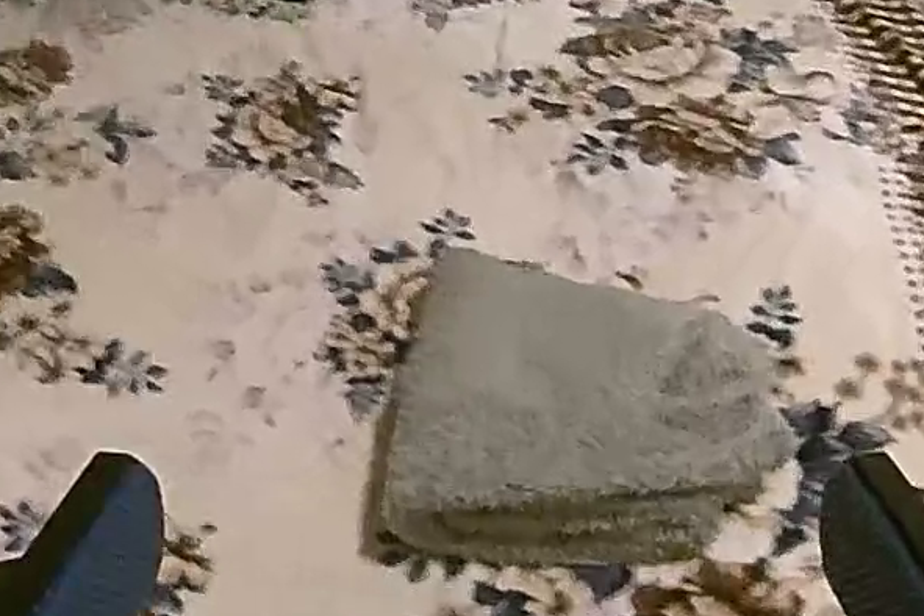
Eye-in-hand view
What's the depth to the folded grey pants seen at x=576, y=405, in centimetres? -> Roughly 71.2 centimetres from the viewpoint.
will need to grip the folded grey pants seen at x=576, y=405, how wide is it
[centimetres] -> About 31.6 centimetres.
